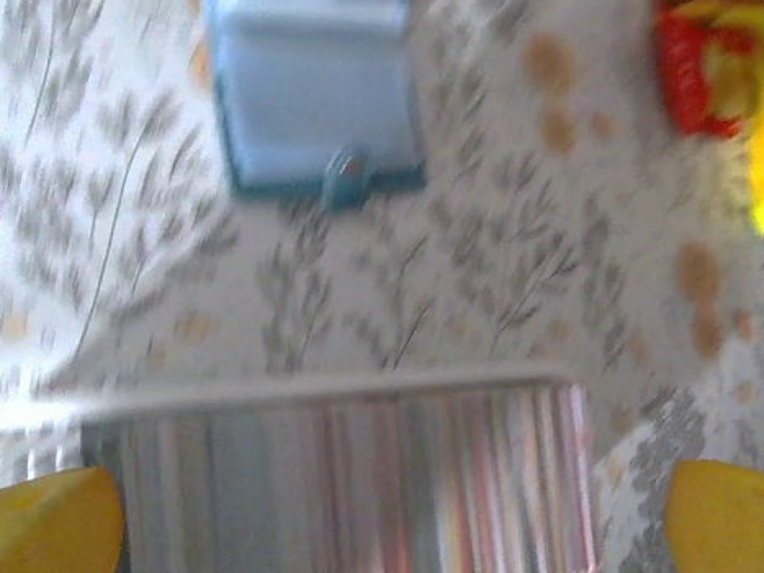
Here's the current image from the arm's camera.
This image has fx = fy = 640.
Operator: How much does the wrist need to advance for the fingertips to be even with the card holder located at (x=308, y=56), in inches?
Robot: 9.9 inches
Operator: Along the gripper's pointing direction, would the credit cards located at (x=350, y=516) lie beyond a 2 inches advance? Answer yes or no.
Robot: yes
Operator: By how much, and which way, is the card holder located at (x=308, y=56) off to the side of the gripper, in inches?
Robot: 1.5 inches left
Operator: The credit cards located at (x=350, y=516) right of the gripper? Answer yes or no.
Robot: no
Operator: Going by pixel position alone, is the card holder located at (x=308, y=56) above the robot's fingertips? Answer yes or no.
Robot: yes
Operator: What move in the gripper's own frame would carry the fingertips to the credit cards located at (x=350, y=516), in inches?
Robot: 0.5 inches left; 4.7 inches down; 4.1 inches forward
